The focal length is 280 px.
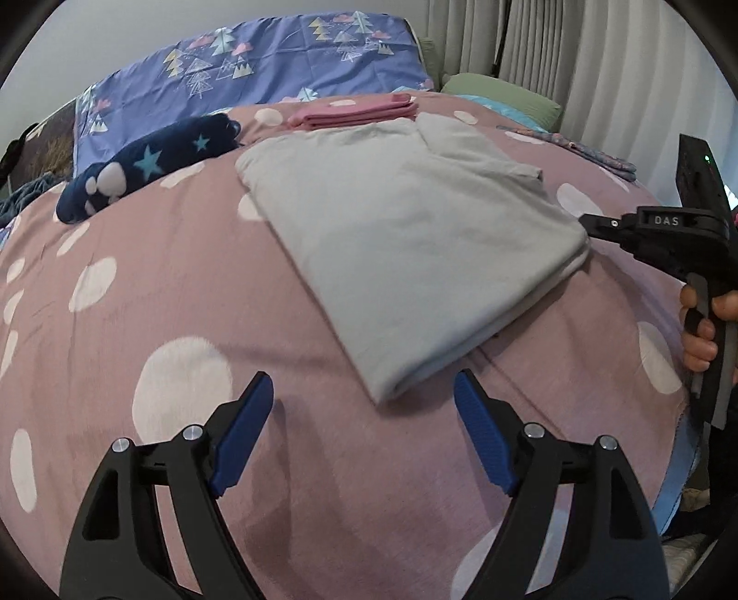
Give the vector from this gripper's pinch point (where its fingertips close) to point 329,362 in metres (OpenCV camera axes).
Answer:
(-0.018, -0.004, 0.008)

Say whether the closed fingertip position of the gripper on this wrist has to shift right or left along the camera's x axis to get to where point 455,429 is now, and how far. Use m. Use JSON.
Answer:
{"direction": "right", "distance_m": 0.041}

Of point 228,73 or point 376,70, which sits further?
point 376,70

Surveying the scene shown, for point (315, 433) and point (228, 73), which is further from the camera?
point (228, 73)

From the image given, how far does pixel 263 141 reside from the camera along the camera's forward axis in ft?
0.929

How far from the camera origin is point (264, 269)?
0.181 metres

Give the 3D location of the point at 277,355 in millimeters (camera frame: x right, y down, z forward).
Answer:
(-45, 29, 140)

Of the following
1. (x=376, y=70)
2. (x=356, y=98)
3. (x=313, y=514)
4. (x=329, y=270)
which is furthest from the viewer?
(x=376, y=70)

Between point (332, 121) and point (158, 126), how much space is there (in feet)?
2.607

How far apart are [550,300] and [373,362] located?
0.130 m

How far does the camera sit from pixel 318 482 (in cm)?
9.9

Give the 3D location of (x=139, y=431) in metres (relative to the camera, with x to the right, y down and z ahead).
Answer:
(-0.121, 0.070, 0.103)

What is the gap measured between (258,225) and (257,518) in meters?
0.203

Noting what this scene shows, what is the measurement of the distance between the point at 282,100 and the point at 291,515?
1.087m

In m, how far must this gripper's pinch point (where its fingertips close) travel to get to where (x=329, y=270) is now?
0.058

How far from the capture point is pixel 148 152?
286 millimetres

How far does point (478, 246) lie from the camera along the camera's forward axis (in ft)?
0.541

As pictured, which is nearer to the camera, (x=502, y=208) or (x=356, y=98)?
(x=502, y=208)

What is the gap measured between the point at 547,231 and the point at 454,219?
0.077 meters

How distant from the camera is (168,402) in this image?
0.384 feet

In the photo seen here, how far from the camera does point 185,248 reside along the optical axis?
19.9 cm

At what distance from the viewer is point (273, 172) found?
225mm

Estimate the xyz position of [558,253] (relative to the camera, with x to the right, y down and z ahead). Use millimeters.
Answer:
(135, -32, 164)

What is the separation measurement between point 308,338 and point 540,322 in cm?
13.8

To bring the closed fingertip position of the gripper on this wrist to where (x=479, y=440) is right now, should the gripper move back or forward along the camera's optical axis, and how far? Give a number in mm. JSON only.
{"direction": "back", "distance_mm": 47}

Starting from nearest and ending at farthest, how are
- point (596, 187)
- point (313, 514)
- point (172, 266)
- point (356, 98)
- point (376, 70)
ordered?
point (313, 514), point (172, 266), point (596, 187), point (356, 98), point (376, 70)

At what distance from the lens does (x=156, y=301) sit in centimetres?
16.3
